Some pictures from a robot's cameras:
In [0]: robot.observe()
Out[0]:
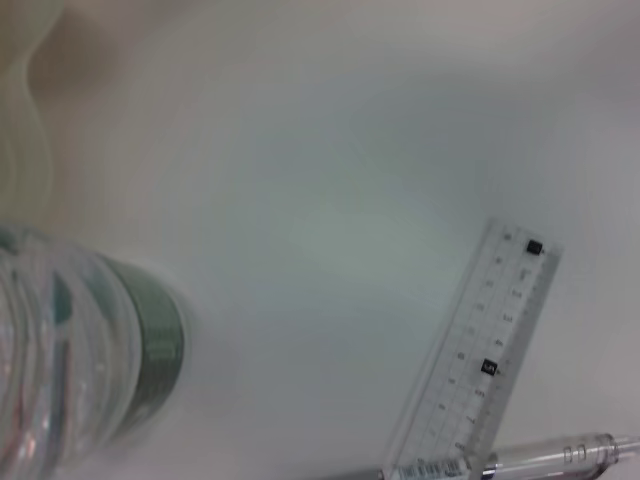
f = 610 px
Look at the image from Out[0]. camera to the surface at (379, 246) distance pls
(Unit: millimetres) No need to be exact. 234
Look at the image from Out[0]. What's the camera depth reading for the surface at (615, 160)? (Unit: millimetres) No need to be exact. 240
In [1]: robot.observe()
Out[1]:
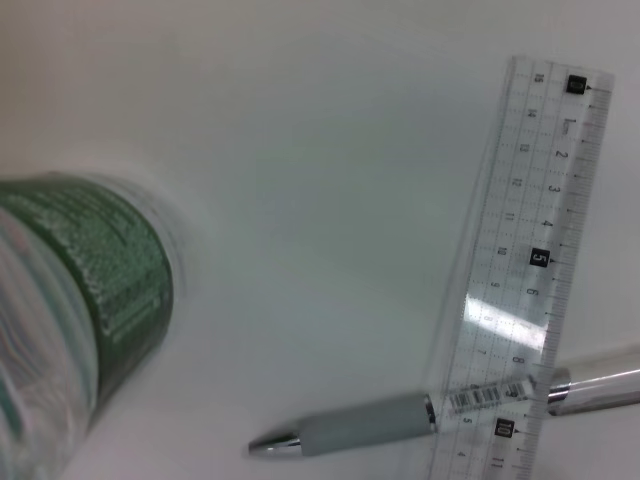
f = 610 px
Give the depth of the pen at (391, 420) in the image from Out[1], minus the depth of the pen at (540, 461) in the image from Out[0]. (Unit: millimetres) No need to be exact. -37
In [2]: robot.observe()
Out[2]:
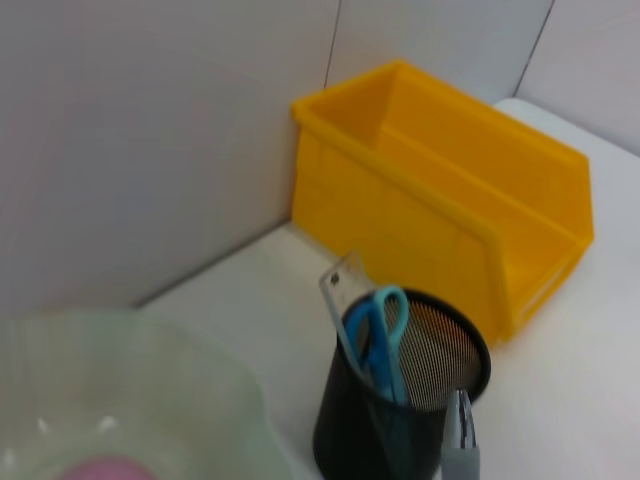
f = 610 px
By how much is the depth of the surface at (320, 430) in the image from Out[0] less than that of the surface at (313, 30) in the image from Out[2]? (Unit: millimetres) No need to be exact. 214
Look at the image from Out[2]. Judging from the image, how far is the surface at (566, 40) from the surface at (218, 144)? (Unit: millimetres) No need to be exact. 511
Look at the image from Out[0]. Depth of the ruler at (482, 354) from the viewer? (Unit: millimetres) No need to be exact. 227
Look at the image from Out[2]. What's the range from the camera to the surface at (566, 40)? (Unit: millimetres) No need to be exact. 734
